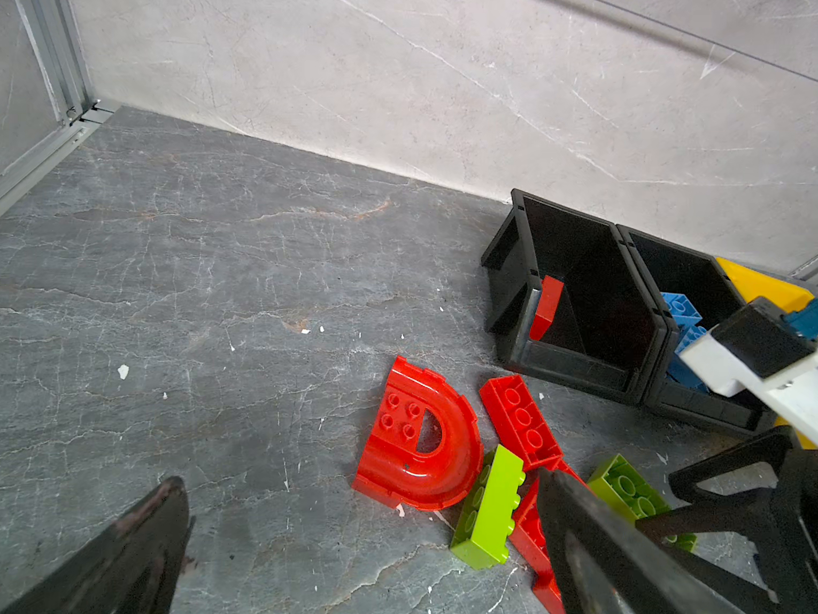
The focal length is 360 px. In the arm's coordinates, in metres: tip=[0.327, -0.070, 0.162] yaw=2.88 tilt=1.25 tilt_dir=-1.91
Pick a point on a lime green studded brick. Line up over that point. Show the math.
Lime green studded brick: at (491, 502)
Where the gripper would land: (304, 595)
Error right in the picture ≈ 0.107 m
Error up in the picture ≈ 0.040 m
Picture right, in the arm's axes = (cos(yaw), sin(yaw)) = (cos(2.88), sin(2.88)) = (-0.966, 0.259)
Picture up, in the arm's axes = (-sin(yaw), cos(yaw)) = (-0.259, -0.966)
Move = error right × picture right + error up × picture up = 0.107 × (-0.966, 0.259) + 0.040 × (-0.259, -0.966) = (-0.114, -0.011) m
Goal = tip + move = (0.327, -0.070) + (-0.114, -0.011) = (0.213, -0.081) m
Length of the move = √((-0.114)² + (-0.011)²) = 0.115 m
Already lined up (within 0.02 m)? 0.115 ≥ 0.02, so no
